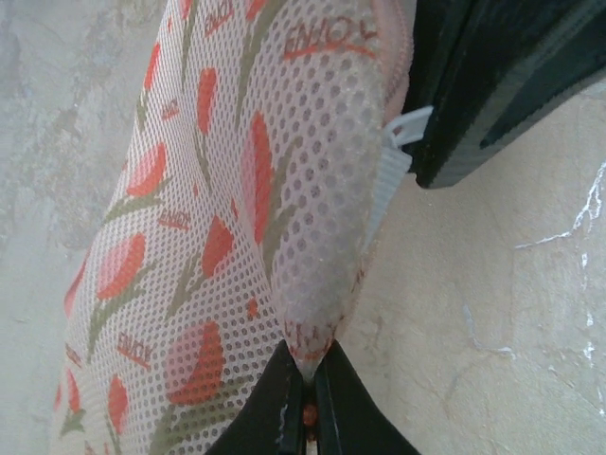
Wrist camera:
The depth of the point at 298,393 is 0.070 m.
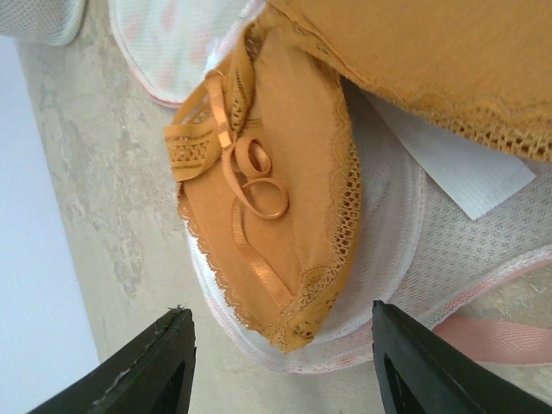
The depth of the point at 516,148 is 0.080 m.
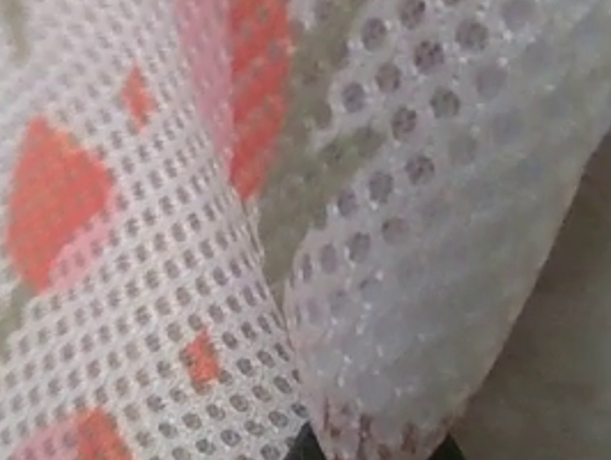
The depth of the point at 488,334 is 0.074 m.
